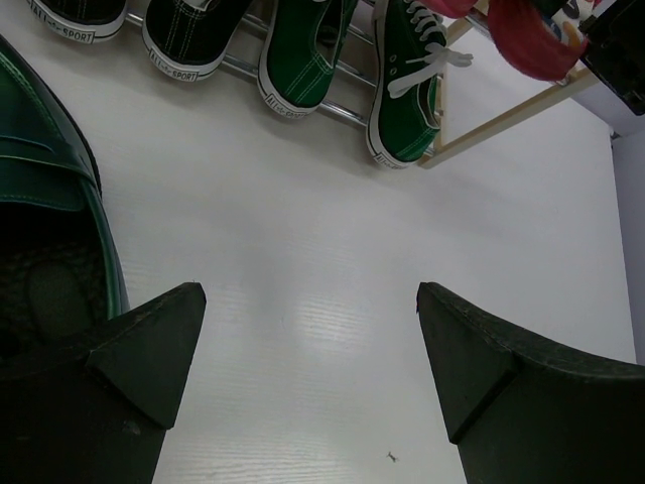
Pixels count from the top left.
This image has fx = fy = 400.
<question>If the wrist camera were aimed at the black sneaker located at [84, 20], which way should it pan to aim at the green sneaker located at [298, 57], right or left?</question>
<answer>right</answer>
<question>After the green sneaker located at [298, 57] and the black sneaker located at [84, 20] trade places, the black sneaker located at [84, 20] ends up on which side of where it started in the image, left or right?</question>
<answer>right</answer>
